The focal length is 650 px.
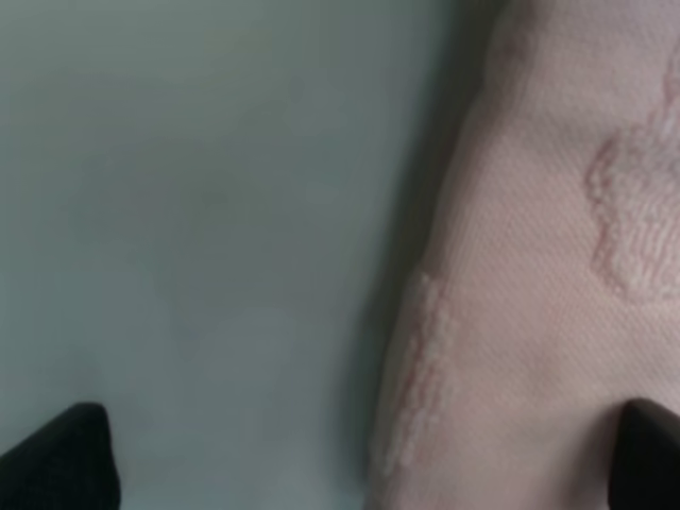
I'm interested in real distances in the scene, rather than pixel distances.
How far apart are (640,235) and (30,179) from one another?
9.5 cm

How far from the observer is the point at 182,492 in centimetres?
12.5

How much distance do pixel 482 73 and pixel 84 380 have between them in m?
0.084

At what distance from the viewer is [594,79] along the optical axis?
0.093 meters

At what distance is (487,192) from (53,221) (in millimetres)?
68

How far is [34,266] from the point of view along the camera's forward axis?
0.349 feet

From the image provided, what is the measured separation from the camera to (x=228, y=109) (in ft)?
0.324

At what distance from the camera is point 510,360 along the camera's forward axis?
0.353 ft

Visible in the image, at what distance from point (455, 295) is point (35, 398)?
7.6cm

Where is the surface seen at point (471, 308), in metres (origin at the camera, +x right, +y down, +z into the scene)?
(0.020, 0.008, 0.102)

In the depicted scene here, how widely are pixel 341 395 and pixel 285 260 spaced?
0.029m

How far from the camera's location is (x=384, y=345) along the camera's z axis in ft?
0.380

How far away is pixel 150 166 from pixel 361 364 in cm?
5.0

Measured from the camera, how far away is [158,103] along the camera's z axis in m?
0.098

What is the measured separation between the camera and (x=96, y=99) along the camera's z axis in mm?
97

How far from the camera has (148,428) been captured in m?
0.119

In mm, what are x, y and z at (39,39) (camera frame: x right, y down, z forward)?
(-43, -31, 93)

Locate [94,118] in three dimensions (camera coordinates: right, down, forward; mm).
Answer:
(-37, -21, 98)
